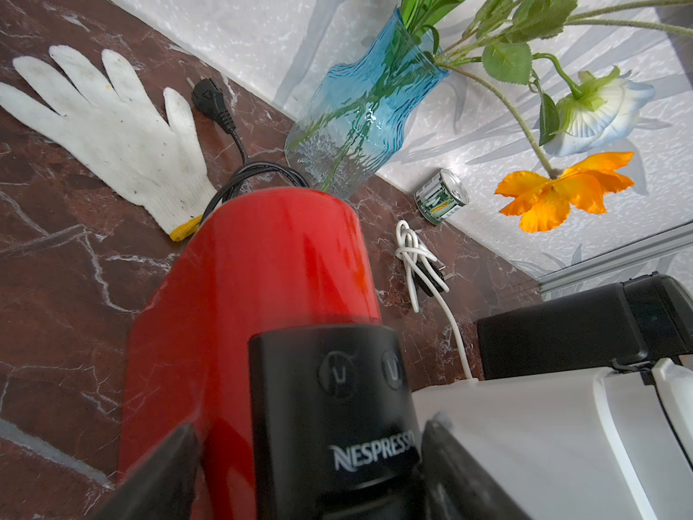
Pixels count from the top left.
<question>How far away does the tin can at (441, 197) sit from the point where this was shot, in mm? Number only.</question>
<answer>537</answer>
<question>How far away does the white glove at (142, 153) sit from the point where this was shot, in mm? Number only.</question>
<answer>296</answer>
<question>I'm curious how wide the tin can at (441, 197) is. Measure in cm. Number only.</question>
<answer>9.1</answer>
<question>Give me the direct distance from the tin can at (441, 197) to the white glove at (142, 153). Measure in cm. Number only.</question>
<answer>46.6</answer>
